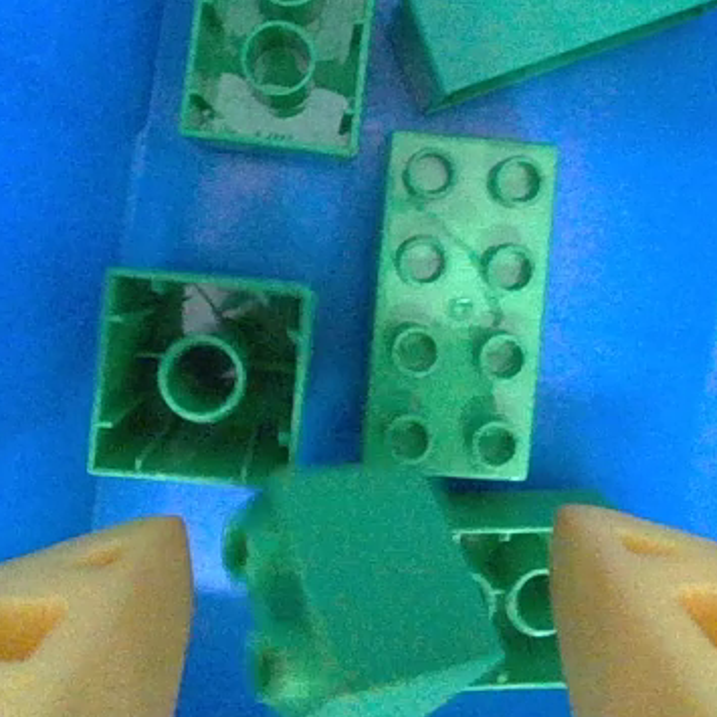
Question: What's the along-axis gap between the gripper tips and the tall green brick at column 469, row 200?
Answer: Around 6.6 centimetres forward.

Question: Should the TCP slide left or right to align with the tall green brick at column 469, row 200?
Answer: Right, judging by the image.

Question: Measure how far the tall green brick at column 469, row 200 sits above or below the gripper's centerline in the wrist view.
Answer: It's 1.8 centimetres up.

